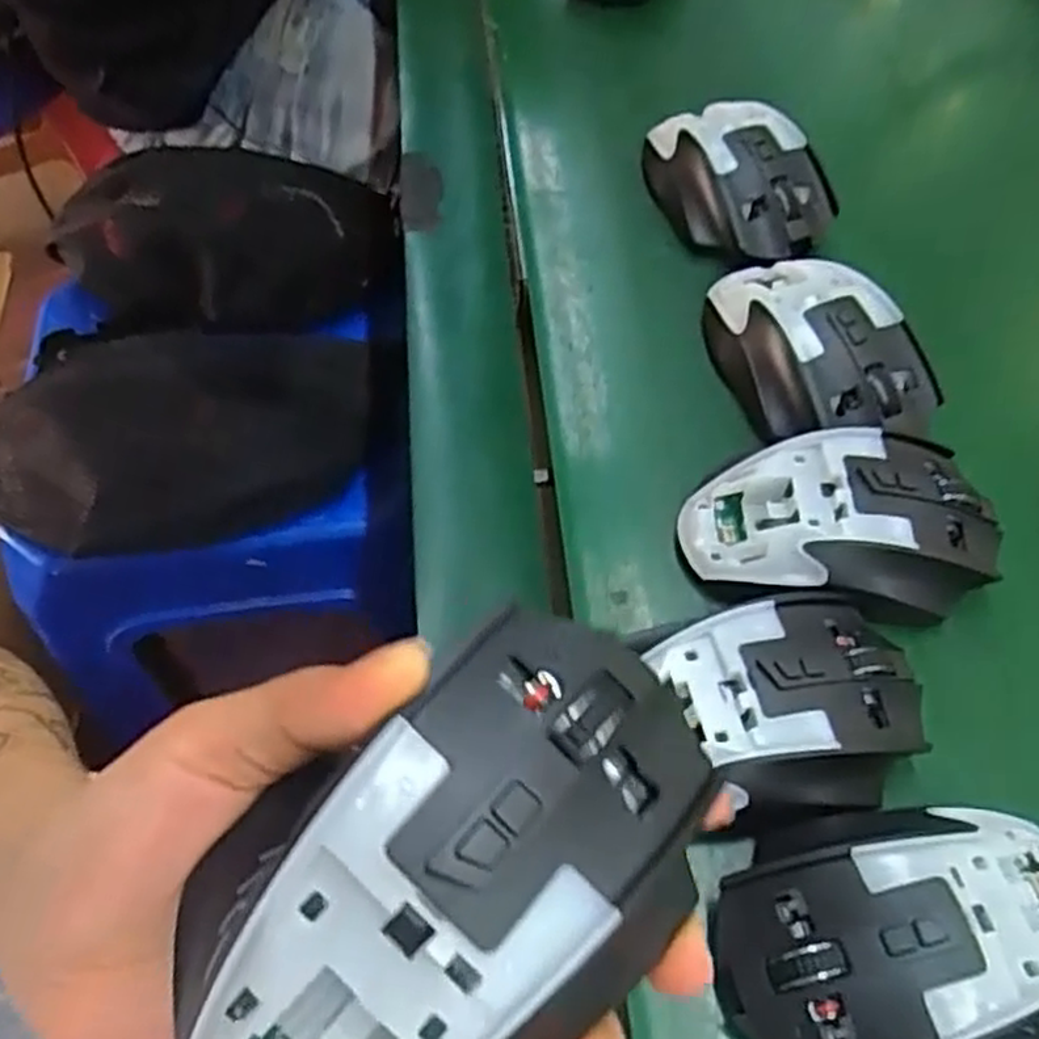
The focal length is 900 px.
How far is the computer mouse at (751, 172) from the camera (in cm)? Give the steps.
Edges: (645, 182), (828, 182)
Physical size ≈ 9.1 cm
Size in the image = 828 − 645 = 183 px
Depth = focal length × physical size / size in the image = 900 × 9.1 / 183 = 44.8 cm
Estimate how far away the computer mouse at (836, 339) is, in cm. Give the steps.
Edges: (707, 349), (923, 351)
Physical size ≈ 9.2 cm
Size in the image = √((923 − 707)² + (351 − 349)²) = 216 px
Depth = focal length × physical size / size in the image = 900 × 9.2 / 216 = 38.3 cm
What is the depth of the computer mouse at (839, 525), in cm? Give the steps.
Edges: (677, 514), (999, 577)
Physical size ≈ 12.2 cm
Size in the image = √((999 − 677)² + (577 − 514)²) = 328 px
Depth = focal length × physical size / size in the image = 900 × 12.2 / 328 = 33.5 cm
